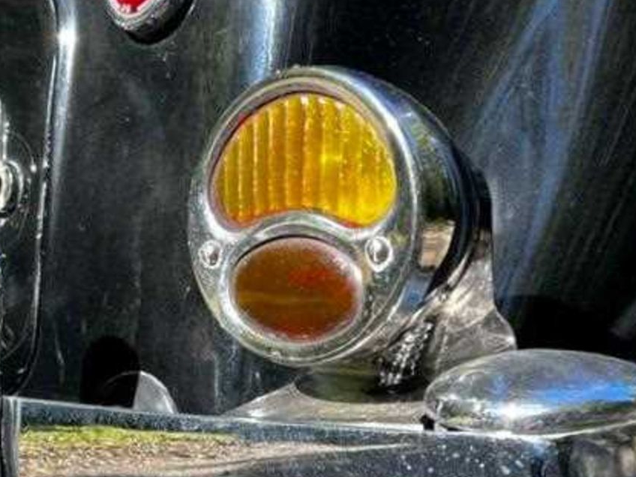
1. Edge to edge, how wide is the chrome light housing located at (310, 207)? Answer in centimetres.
12.0cm
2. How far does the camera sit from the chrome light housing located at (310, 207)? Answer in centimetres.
77.8cm
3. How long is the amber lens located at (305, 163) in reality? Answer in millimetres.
75mm
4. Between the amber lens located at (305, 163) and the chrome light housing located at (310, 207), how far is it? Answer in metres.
0.018m
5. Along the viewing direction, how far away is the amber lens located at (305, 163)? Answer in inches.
30.7in
